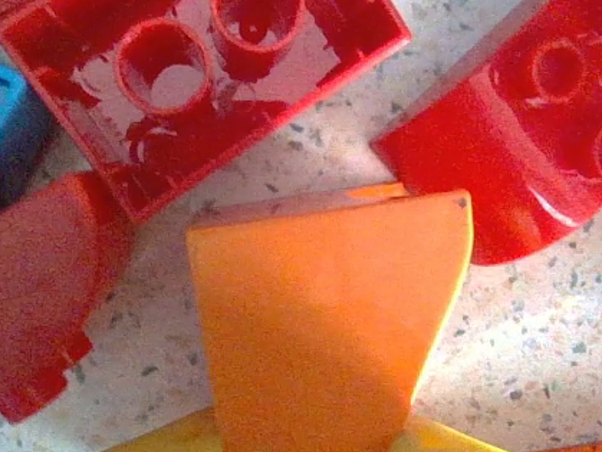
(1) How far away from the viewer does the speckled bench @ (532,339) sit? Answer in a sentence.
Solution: In camera coordinates, the speckled bench @ (532,339) has a depth of 11.3 centimetres.
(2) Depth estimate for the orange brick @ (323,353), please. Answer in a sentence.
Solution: The distance from the camera to the orange brick @ (323,353) comes out to 7.5 centimetres.
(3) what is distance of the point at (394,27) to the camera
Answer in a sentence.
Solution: The z-distance from the camera to the point at (394,27) is 8.0 centimetres.
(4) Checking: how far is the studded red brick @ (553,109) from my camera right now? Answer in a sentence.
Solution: In this image, the depth of the studded red brick @ (553,109) is roughly 8.8 centimetres.
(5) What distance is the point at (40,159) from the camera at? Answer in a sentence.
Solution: The camera sees the point at (40,159) at a depth of 9.6 centimetres.
